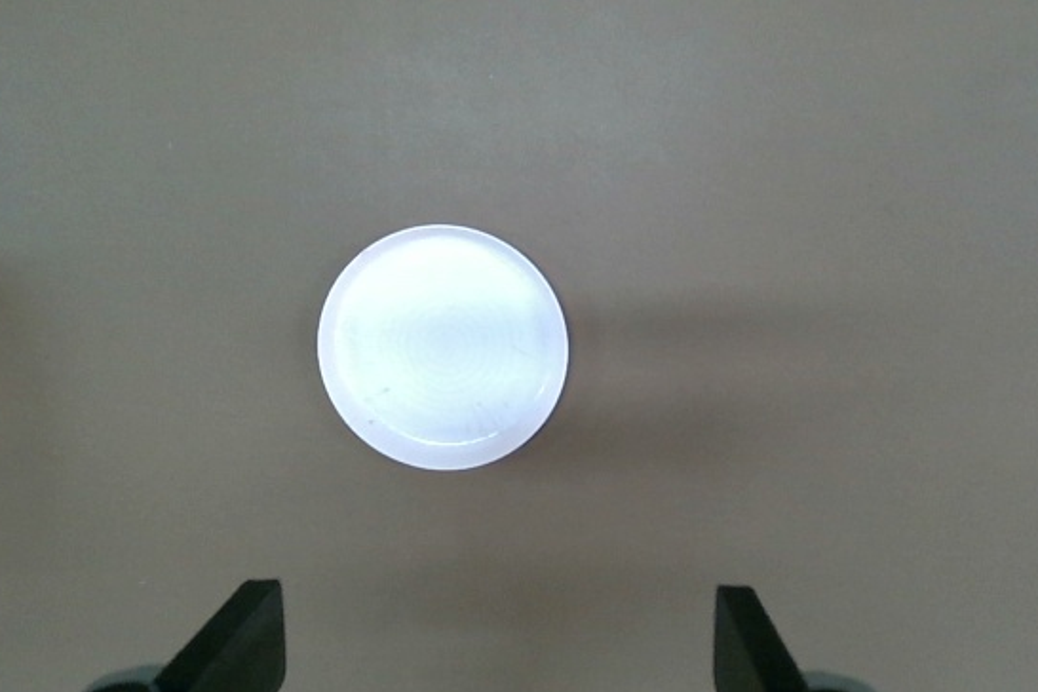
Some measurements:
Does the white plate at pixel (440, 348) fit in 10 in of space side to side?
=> Yes
